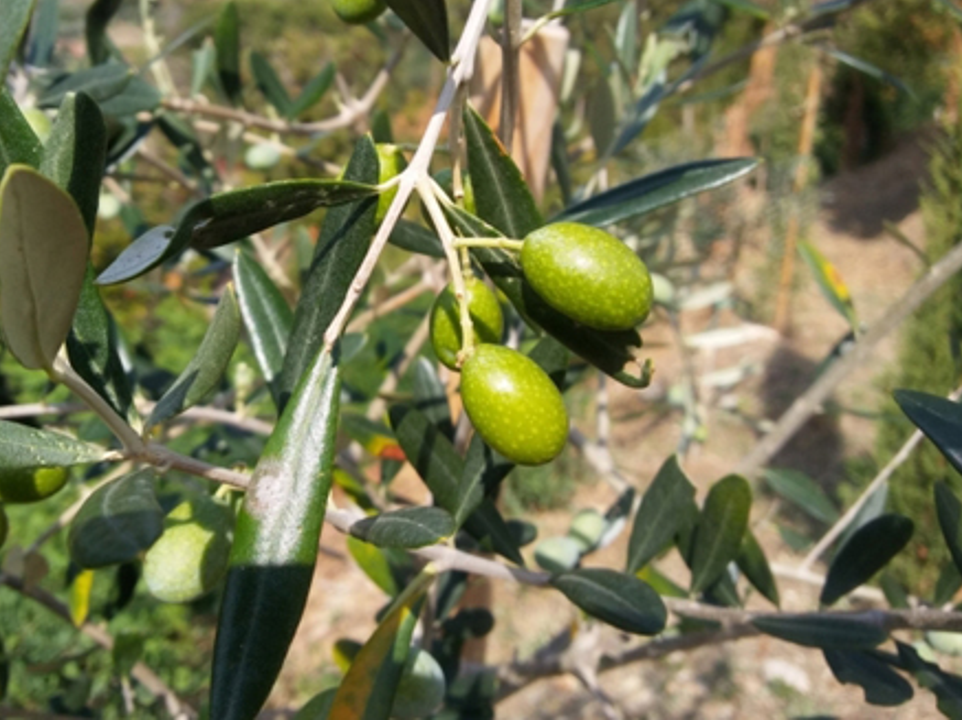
1. How much distance separates the camera from the unripe olive near (588, 276)? I need it in millimeters. Format: JSON
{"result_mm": 166}
2. Could you check if the olive cluster near (514, 375) is closer to the camera than 120 mm? Format: JSON
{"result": false}
3. camera to point (507, 210) distance pls
I need it in millimeters. Format: JSON
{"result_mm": 199}
